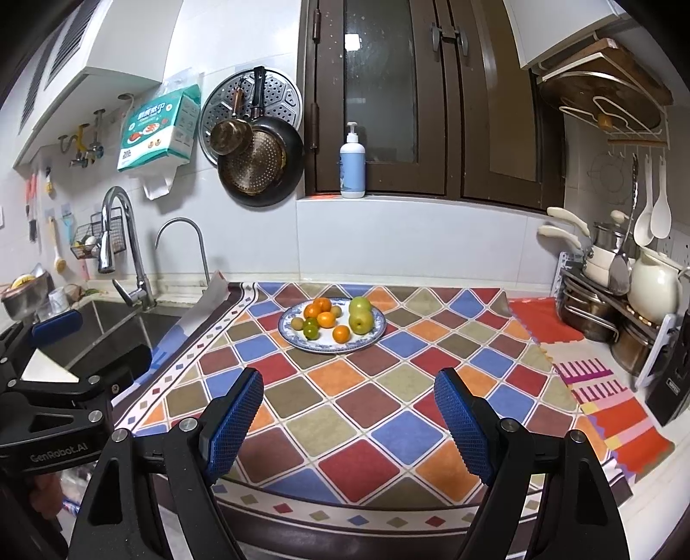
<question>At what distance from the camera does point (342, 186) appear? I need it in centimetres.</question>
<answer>59.1 centimetres or so.</answer>
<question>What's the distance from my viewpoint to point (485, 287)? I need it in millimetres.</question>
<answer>About 619 millimetres from the camera.</answer>
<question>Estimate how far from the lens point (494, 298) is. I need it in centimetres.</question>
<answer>The depth is 60.6 centimetres.</answer>
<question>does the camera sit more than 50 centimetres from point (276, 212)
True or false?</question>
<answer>True</answer>
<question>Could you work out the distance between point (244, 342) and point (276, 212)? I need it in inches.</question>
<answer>Close to 12.7 inches.</answer>
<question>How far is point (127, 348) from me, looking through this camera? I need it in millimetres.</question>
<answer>It's 468 millimetres away.</answer>
